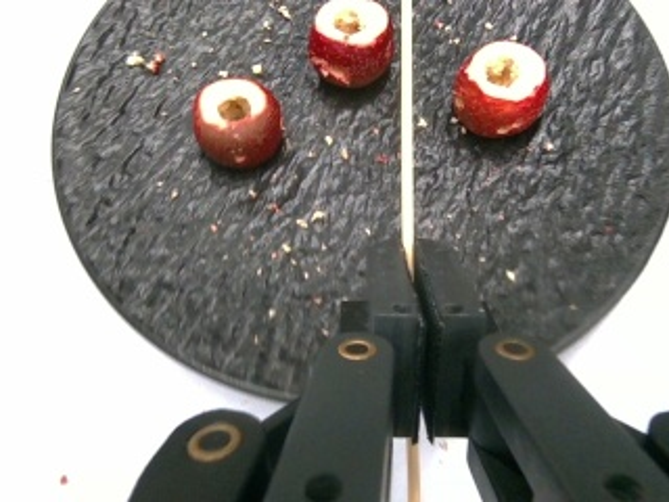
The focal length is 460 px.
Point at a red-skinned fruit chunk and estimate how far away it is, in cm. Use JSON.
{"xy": [502, 80], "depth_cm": 14.9}
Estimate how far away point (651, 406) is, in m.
0.138
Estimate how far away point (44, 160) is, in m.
0.173
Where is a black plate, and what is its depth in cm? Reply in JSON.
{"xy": [222, 252], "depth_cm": 14.3}
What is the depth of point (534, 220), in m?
0.146
